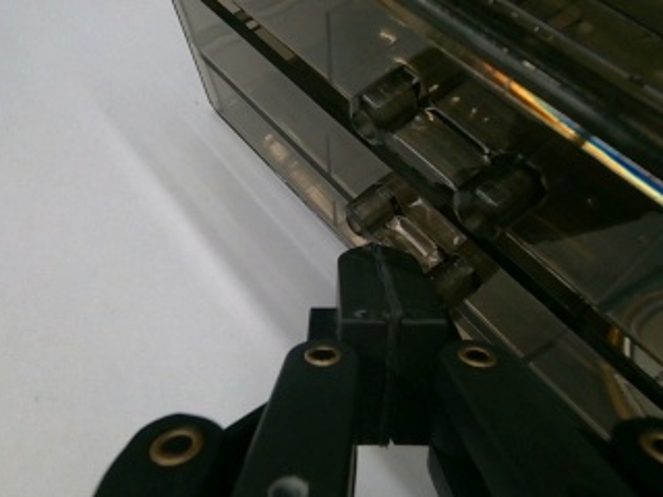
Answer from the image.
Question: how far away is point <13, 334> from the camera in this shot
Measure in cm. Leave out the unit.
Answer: 16

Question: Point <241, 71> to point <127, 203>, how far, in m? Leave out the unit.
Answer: 0.08

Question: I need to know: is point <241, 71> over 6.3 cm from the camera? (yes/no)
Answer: Yes.

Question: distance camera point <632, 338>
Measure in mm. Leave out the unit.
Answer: 62

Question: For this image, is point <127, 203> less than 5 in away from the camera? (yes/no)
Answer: No.

